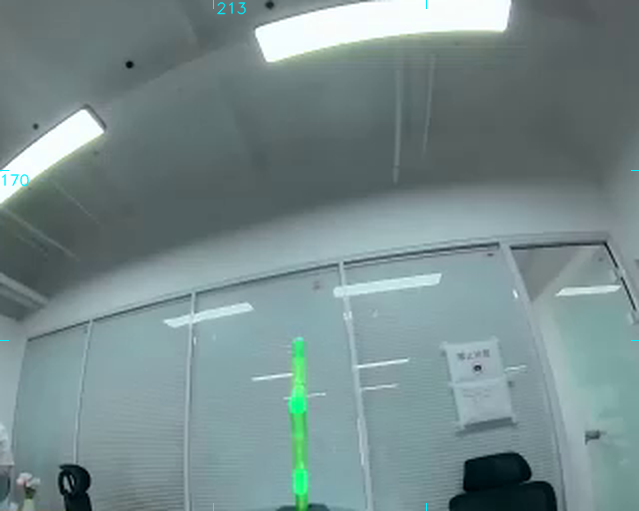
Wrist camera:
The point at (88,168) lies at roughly 2.7 metres from the camera.
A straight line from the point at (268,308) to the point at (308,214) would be 0.8 metres long.
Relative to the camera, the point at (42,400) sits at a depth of 2.0 metres.
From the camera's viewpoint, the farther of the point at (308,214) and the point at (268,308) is the point at (308,214).
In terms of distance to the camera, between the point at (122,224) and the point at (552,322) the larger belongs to the point at (122,224).
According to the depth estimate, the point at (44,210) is 2.8 metres from the camera.
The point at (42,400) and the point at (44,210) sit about 2.1 metres from each other.
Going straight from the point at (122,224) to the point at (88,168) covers 0.7 metres.
